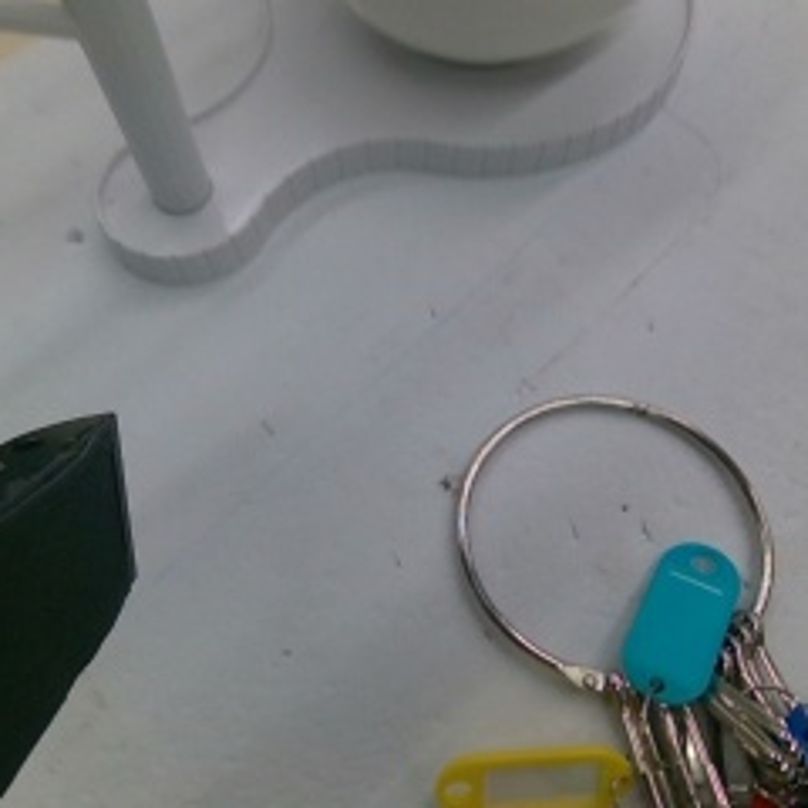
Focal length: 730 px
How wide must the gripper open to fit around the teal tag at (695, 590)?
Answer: 0.021 m
